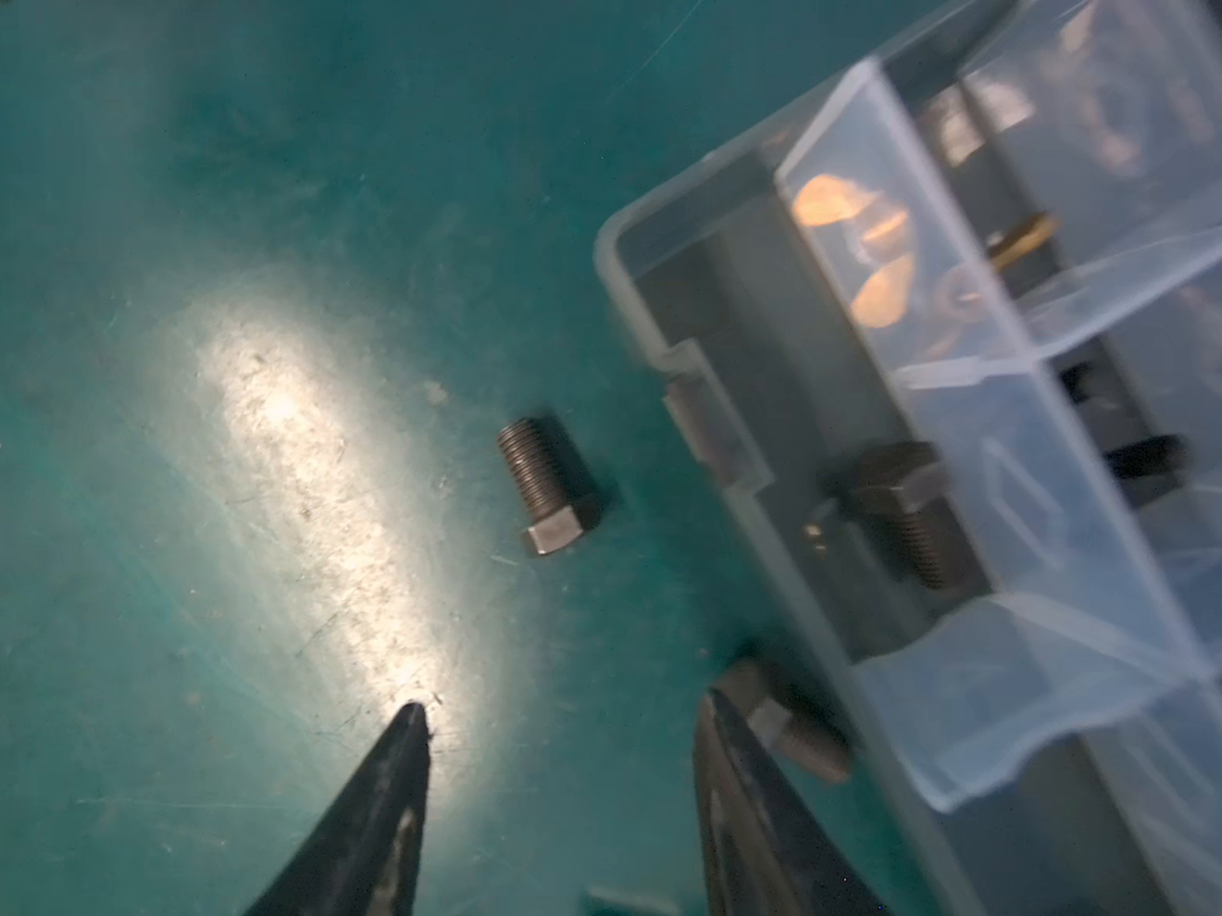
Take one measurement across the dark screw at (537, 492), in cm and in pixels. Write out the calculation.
True size ~ 4.2 cm
Edges: (510, 424), (559, 548)
Size in the image = sqrt((559 - 510)**2 + (548 - 424)**2) = 133 px
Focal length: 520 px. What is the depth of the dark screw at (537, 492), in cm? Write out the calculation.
Distance = focal length * true size / size in the image = 520 * 4.2 / 133 = 16.4 cm
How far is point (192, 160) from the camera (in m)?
0.19
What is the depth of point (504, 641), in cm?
18.5
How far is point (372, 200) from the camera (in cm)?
18.6
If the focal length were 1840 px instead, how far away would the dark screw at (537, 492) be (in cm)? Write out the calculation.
Distance = focal length * true size / size in the image = 1840 * 4.2 / 133 = 58.1 cm
